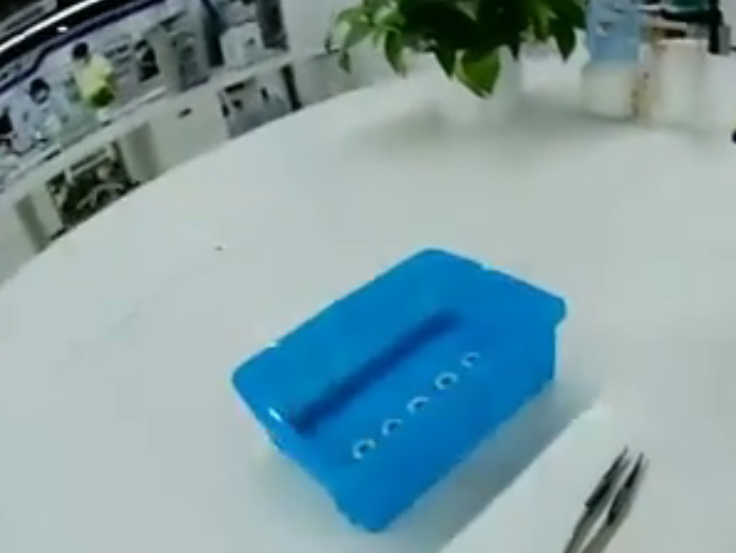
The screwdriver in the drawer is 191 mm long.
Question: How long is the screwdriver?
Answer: 191 mm

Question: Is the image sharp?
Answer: No, it's rather soft and blurry, especially in the background.

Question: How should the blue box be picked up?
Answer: Grip its sides gently

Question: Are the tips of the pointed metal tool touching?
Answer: No, the tips are slightly apart.

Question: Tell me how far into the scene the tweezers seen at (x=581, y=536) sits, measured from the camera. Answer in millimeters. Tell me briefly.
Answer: Approximately 208 millimeters.

